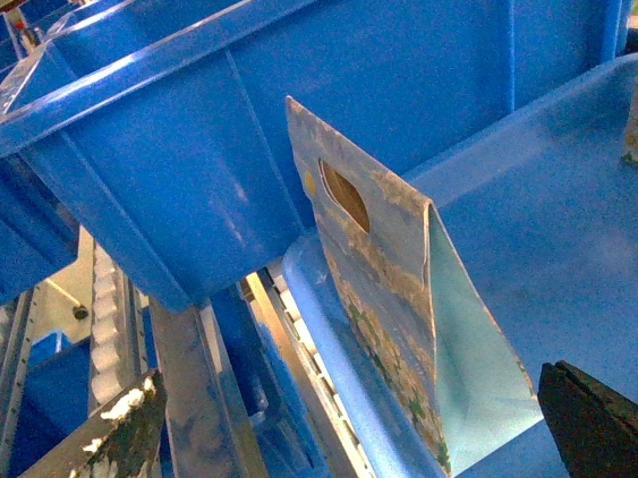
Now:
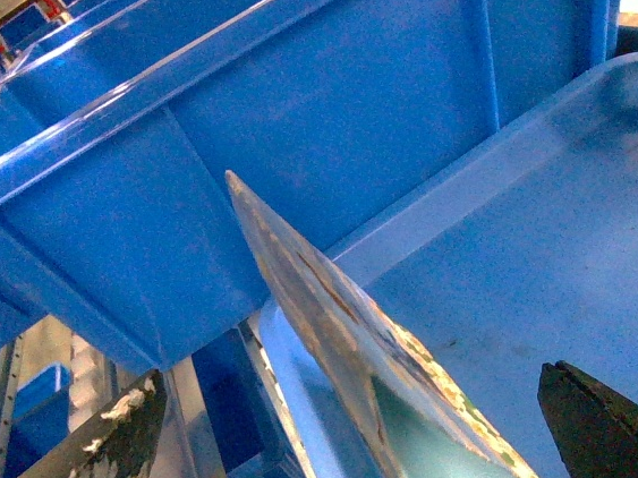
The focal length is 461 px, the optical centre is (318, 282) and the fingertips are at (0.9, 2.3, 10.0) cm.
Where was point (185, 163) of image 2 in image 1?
[239, 108]
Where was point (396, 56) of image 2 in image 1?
[428, 34]
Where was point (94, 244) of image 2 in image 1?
[149, 172]
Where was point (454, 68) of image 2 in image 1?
[479, 53]
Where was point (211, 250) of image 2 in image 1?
[244, 196]
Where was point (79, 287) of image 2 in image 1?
[130, 212]
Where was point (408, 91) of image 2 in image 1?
[436, 68]
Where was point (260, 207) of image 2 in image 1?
[317, 128]
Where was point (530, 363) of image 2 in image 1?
[528, 303]
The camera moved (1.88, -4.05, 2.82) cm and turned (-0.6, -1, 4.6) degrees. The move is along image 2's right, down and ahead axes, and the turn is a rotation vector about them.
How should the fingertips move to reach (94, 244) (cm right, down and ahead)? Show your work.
Match in image 1: (149, 172)
Lens distortion: small
With the camera's turn undone = (149, 172) rotated by (0.6, 1, -4.6) degrees = (149, 181)
Disparity in y = 181 - 244 = -63 px
Pixels from centre = 181 - 282 = -101 px
Depth = (focal length × move down - pixels from centre × move ahead) / disparity = (461 × (-4.05) - (-101) × 2.82) / (-63) = (-1867.05 - (-284.82)) / (-63) = -1582.23 / (-63) = 25.1 cm
Right of the camera = (x - centre x) × depth / focal length = (94 - 318) × 25.1 / 461 = -12.2 cm
Down from the camera = (y - centre y) × depth / focal length = (244 - 282) × 25.1 / 461 = -2.1 cm
From the fingertips = (right, down, depth) - fingertips = (-12.2, -2.1, 25.1) - (0.9, 2.3, 10.0) = (-13.1, -4.4, 15.1) cm
Between the fingers? no
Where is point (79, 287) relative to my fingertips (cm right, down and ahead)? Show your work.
Match in image 1: (130, 212)
Lens distortion: small
With the camera's turn undone = (130, 212) rotated by (0.6, 1, -4.6) degrees = (134, 222)
Disparity in y = 222 - 287 = -65 px
Pixels from centre = 222 - 282 = -60 px
Depth = (focal length × move down - pixels from centre × move ahead) / disparity = (461 × (-4.05) - (-60) × 2.82) / (-65) = (-1867.05 - (-169.2)) / (-65) = -1697.85 / (-65) = 26.1 cm
Right of the camera = (x - centre x) × depth / focal length = (79 - 318) × 26.1 / 461 = -13.5 cm
Down from the camera = (y - centre y) × depth / focal length = (287 - 282) × 26.1 / 461 = 0.3 cm
From the fingertips = (right, down, depth) - fingertips = (-13.5, 0.3, 26.1) - (0.9, 2.3, 10.0) = (-14.4, -2.0, 16.1) cm
Between the fingers? no
